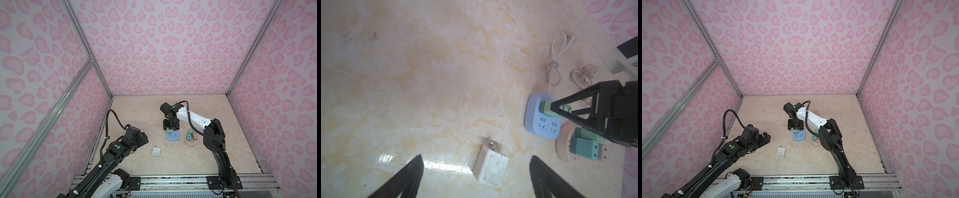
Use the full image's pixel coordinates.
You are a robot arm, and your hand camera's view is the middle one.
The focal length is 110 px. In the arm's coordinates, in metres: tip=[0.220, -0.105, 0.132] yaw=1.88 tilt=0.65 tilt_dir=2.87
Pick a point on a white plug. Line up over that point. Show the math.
White plug: at (490, 166)
Where the gripper would land: (448, 131)
Offset right in the image ≈ 0.074 m
Offset up in the image ≈ -0.059 m
Image right, in the arm's axes = (cos(yaw), sin(yaw)) = (cos(1.88), sin(1.88)) = (-0.304, 0.953)
Image up, in the arm's axes = (-sin(yaw), cos(yaw)) = (-0.953, -0.304)
Move = offset right × image right + offset up × image up = 0.074 × (-0.304, 0.953) + (-0.059) × (-0.953, -0.304) = (0.034, 0.088) m
Goal = tip + move = (0.220, -0.105) + (0.034, 0.088) = (0.254, -0.017) m
Distance to move = √(0.034² + 0.088²) = 0.094 m
Lined up to begin with (within 0.02 m)? 0.094 ≥ 0.02, so no
